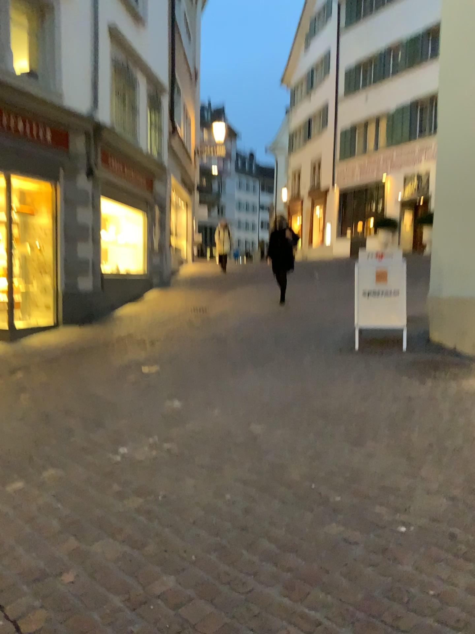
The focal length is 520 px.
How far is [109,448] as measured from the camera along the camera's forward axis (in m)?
3.35

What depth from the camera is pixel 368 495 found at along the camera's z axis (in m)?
2.50

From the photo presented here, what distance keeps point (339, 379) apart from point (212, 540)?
2.31m

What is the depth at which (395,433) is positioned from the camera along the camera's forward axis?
10.8 feet

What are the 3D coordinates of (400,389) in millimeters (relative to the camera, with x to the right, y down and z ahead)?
(1276, 611, 4059)

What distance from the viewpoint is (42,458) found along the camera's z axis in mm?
3273

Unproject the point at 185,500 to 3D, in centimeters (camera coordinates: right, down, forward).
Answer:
(-25, 94, 260)

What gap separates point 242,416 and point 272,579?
1823mm

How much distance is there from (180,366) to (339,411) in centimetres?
168

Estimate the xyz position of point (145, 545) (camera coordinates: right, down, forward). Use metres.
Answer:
(-0.39, 1.01, 2.24)

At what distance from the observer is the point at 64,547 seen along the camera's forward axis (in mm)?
2244

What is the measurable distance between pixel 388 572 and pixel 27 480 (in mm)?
2027

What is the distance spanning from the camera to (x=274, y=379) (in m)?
4.38

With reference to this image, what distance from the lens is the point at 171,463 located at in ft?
9.98

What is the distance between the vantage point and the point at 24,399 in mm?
4477

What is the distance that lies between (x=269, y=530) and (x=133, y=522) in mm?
644

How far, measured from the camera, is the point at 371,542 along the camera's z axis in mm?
2115
